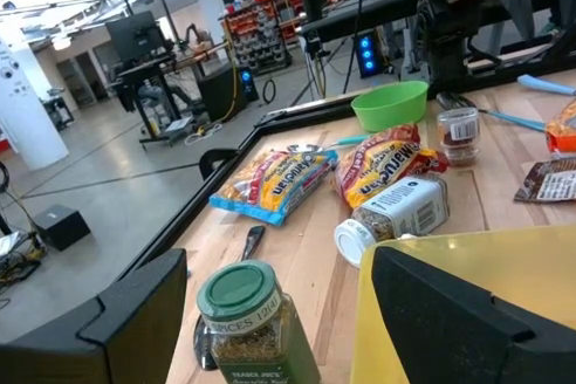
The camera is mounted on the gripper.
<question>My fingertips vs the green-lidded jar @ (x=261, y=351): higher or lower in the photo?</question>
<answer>higher</answer>
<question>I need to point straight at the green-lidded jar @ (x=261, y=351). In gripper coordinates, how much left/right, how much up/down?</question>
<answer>left by 0.2cm / down by 9.1cm</answer>
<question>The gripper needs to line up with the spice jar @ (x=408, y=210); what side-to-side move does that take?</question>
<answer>right by 12.9cm</answer>
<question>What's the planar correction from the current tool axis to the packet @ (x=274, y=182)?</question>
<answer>right by 2.4cm / down by 8.7cm</answer>
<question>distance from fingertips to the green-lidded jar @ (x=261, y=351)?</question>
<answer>11.2cm</answer>
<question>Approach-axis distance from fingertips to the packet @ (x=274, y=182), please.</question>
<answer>34.9cm</answer>
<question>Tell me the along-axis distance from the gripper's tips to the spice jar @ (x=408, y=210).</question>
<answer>20.7cm</answer>
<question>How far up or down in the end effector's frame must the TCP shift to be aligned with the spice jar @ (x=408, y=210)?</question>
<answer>down by 6.7cm</answer>
